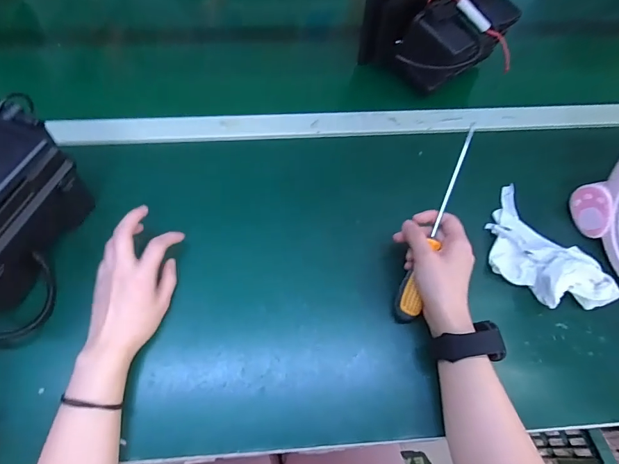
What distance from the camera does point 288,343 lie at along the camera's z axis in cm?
42.9

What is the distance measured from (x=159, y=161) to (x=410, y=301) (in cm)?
39.0

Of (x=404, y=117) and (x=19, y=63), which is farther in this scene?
(x=19, y=63)

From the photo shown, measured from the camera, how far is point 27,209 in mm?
358

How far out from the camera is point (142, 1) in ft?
2.636

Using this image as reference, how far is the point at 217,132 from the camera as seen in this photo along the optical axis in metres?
0.548

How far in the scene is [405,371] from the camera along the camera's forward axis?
426 millimetres

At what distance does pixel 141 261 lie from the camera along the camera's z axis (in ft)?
1.290

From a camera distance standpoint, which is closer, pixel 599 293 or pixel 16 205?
pixel 16 205

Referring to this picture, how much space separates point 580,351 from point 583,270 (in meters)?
0.089

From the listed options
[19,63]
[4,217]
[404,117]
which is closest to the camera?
[4,217]

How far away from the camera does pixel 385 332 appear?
1.468 feet

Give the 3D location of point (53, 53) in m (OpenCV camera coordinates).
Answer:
(-0.572, -0.397, 0.811)

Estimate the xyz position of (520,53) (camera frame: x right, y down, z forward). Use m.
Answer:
(0.763, -0.652, 1.544)

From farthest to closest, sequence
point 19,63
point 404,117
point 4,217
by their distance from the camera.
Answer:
point 19,63 > point 404,117 > point 4,217

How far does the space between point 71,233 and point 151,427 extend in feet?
0.791

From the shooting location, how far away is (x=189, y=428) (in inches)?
14.52

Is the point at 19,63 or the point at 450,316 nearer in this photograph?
the point at 450,316

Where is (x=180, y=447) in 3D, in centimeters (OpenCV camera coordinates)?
(-12.7, 21.2, 36.0)

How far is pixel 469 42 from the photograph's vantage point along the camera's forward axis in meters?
0.568

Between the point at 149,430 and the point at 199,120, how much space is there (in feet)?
1.315

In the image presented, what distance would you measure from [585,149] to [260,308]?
0.503 m

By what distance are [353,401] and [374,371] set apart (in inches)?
1.58
